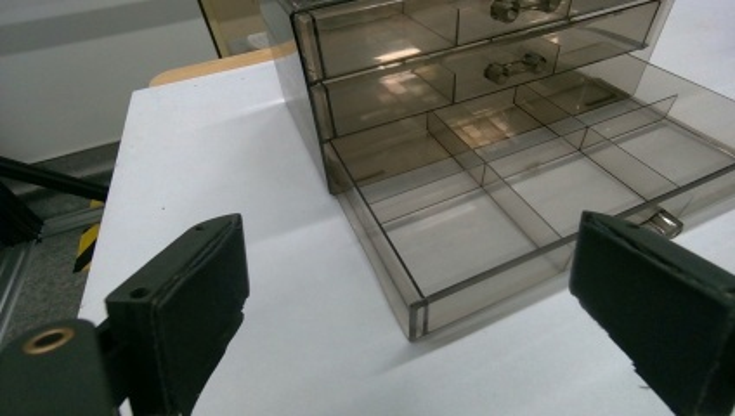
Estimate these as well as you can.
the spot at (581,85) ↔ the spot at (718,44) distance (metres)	0.19
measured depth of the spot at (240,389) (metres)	0.15
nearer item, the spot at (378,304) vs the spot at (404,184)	spot at (378,304)
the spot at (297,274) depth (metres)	0.19
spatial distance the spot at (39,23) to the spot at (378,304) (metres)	1.39
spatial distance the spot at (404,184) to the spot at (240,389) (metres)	0.14
